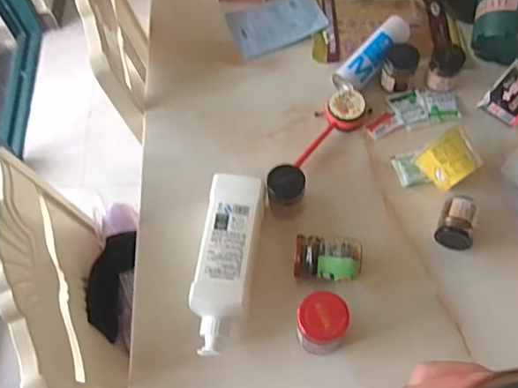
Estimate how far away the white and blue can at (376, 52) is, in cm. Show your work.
Opposite edges: (405, 20), (338, 87)
Real size ≈ 16.8 cm
Size in pixels = sqrt((405 - 338)^2 + (87 - 20)^2) = 95 px
Focal length ≈ 500 px
Distance = focal length * real size / size in pixels = 500 * 16.8 / 95 = 88.4 cm
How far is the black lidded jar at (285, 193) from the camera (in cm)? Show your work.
Opposite edges: (285, 163), (285, 216)
Real size ≈ 8.2 cm
Size in pixels = 216 - 163 = 53 px
Distance = focal length * real size / size in pixels = 500 * 8.2 / 53 = 77.4 cm
